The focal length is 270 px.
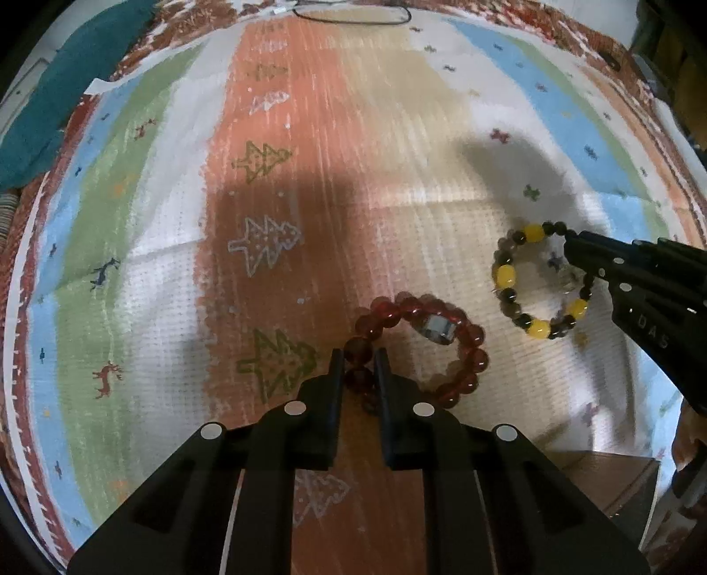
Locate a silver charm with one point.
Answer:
(435, 330)

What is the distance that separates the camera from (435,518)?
3.9 centimetres

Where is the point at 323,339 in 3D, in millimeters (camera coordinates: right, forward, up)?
(-17, 132, -24)

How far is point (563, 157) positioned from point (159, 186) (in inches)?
13.70

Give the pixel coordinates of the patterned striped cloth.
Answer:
[274,247]

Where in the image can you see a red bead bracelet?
[464, 349]

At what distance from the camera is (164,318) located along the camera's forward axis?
13.0cm

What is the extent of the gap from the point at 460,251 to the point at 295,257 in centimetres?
9.4

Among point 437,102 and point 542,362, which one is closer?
point 542,362

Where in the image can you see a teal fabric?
(66, 89)

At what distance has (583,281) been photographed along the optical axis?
5.28 inches

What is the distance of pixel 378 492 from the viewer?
11.0 cm

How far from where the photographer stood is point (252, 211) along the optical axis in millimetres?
150

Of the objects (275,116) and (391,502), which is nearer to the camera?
(391,502)

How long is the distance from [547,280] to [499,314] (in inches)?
1.91

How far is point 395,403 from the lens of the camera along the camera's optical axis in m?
0.079

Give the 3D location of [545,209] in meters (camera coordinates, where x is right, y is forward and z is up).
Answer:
(0.140, 0.161, 0.061)

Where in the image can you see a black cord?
[348, 16]

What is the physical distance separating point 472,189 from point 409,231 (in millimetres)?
60

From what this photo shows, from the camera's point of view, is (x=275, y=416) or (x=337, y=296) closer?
(x=275, y=416)

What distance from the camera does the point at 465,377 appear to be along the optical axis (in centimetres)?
12.7

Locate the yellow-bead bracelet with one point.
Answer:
(504,274)

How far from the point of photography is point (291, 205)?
0.152 meters
